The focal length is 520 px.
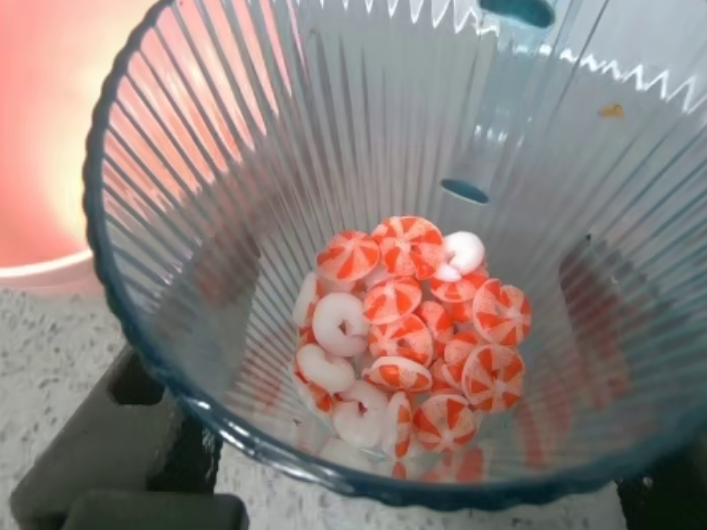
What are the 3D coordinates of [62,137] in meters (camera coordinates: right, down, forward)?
(-0.136, -0.060, 0.245)

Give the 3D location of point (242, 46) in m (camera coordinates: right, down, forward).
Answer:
(-0.024, -0.047, 0.113)

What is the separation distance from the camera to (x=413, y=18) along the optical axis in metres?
0.124

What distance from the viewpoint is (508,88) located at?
129mm

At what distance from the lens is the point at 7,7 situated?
0.693ft

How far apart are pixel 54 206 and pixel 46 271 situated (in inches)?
3.85

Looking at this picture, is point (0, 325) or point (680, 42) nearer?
point (680, 42)

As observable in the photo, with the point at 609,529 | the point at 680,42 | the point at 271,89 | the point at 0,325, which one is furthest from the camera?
the point at 0,325

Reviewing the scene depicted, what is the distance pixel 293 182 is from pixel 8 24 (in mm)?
167

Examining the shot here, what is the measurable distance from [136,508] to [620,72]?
121mm

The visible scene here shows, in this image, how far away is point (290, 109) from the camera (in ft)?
0.420

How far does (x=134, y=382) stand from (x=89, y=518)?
0.025m

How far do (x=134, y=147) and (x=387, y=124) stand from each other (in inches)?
2.82

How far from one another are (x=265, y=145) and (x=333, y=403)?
0.209ft

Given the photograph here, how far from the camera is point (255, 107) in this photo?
120mm

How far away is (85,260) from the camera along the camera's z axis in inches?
6.26

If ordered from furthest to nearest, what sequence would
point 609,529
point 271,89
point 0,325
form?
1. point 0,325
2. point 609,529
3. point 271,89

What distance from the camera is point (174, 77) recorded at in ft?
0.330

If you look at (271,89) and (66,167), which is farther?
(66,167)

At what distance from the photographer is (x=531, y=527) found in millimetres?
179

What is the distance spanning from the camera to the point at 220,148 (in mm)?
114

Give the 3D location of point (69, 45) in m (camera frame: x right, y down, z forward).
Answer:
(-0.122, -0.094, 0.225)

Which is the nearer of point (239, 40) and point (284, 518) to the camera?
point (239, 40)
